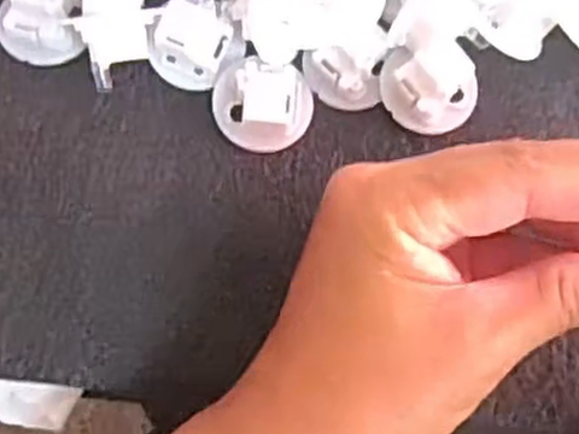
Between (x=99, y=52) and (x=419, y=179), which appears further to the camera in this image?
(x=99, y=52)

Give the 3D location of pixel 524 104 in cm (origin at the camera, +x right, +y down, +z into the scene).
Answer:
(8.0, -3.9, 29.6)

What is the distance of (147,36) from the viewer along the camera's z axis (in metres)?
0.288

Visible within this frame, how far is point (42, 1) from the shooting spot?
0.932ft

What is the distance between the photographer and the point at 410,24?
0.913ft

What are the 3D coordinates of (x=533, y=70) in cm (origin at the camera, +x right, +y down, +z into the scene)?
(8.3, -5.0, 29.5)

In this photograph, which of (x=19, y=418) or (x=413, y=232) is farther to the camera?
(x=19, y=418)

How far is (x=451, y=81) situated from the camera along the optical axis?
0.289m

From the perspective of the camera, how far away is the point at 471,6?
279mm

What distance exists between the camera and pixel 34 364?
10.59 inches

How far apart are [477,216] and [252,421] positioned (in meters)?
0.081

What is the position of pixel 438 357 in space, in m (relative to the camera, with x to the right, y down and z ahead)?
(0.038, 0.036, 0.222)

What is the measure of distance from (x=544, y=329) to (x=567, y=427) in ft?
0.209

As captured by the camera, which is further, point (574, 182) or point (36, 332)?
point (36, 332)

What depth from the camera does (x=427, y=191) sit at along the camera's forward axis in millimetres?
220

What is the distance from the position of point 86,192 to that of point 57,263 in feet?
0.080

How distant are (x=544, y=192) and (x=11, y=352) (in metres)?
0.164

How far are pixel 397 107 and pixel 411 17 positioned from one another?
3.1 cm

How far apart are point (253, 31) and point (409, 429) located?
0.138 metres

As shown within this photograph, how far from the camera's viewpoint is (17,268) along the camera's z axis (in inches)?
10.77

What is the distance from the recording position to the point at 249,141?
28.9 centimetres
